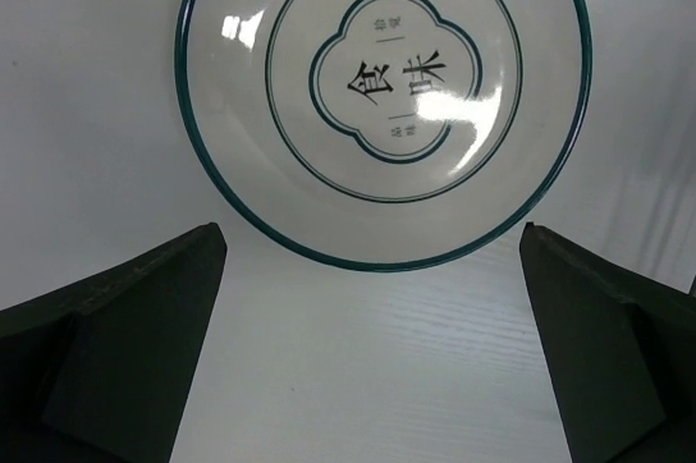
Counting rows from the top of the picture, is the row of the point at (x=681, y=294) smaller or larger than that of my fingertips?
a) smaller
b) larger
b
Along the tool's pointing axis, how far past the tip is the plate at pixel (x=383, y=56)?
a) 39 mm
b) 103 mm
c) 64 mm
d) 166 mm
b
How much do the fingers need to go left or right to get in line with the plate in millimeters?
3 mm right
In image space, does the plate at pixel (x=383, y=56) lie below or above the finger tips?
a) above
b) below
a
